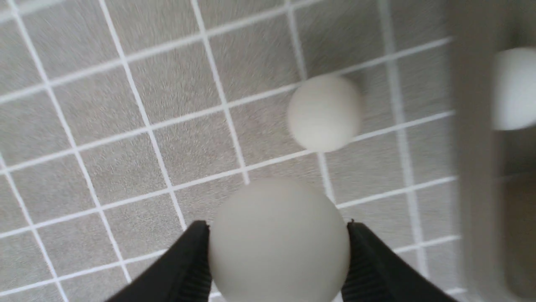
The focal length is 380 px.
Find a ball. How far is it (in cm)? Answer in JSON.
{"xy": [279, 241], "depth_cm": 9.9}
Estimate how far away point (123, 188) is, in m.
0.240
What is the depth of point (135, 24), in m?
0.212
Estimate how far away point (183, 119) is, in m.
0.227
